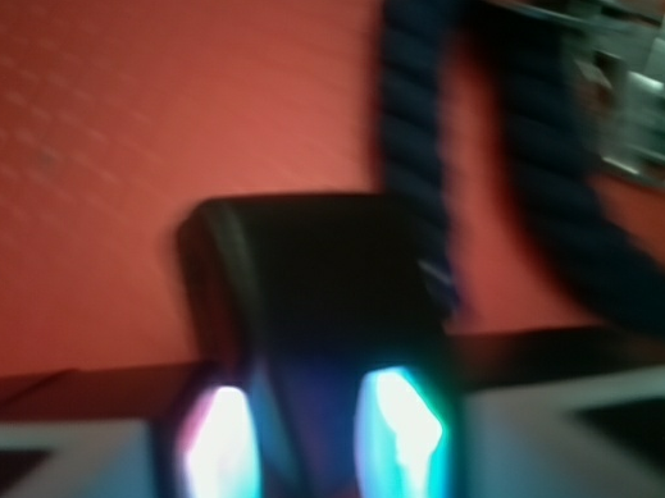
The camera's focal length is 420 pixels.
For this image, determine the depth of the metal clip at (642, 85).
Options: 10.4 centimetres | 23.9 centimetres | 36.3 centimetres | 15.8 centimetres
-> 10.4 centimetres
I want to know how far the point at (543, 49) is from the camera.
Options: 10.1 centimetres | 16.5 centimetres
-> 10.1 centimetres
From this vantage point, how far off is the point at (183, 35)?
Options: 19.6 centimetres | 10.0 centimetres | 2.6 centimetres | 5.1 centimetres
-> 10.0 centimetres
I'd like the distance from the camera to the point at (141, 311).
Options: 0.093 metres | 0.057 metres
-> 0.093 metres
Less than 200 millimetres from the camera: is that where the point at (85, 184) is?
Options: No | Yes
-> Yes
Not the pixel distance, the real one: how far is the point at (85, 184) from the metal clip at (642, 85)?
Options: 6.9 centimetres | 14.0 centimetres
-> 14.0 centimetres
